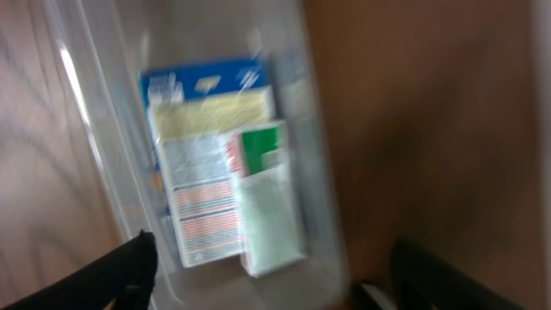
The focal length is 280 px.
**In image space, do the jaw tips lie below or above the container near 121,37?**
Below.

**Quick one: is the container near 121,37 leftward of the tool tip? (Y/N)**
Y.

